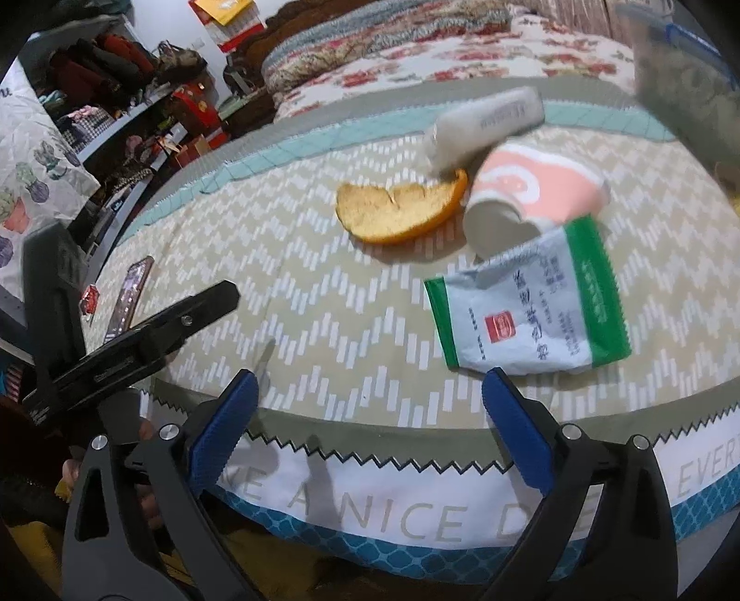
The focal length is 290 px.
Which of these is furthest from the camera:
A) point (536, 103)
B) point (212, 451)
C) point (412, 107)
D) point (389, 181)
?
point (412, 107)

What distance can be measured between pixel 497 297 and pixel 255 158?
0.41 meters

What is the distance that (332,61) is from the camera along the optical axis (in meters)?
0.98

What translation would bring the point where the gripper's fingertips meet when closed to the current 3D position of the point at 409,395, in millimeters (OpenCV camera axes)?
(19, 13, 8)

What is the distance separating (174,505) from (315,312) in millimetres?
149

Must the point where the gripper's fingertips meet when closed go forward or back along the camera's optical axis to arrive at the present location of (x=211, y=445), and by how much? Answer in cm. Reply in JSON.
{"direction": "back", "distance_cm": 6.1}

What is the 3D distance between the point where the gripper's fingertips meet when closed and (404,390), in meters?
0.02

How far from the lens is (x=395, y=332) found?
157mm

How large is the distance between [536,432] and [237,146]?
619 millimetres

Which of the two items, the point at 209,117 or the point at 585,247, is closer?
the point at 585,247

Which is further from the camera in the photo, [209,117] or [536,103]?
[209,117]

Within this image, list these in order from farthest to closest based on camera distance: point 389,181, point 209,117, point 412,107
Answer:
1. point 209,117
2. point 412,107
3. point 389,181

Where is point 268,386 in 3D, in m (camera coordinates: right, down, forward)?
(-0.064, 0.056, 0.165)

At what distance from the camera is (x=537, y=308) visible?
0.371 ft

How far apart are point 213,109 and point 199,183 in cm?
184.4

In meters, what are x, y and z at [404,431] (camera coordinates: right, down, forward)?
(0.017, 0.066, 0.128)

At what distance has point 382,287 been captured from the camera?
0.17 m

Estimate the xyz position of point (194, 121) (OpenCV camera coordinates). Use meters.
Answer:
(-1.222, -1.226, 1.420)

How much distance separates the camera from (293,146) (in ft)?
1.14

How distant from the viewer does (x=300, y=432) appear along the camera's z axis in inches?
5.69

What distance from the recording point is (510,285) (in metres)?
0.12

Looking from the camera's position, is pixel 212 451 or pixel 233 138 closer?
pixel 212 451

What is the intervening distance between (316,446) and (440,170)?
0.674 feet

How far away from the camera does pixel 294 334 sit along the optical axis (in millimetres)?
179

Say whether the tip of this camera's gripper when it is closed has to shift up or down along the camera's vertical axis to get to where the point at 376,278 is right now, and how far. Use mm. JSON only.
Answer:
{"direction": "up", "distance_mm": 49}

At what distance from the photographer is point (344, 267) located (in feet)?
0.64

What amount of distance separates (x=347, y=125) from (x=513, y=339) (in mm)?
345
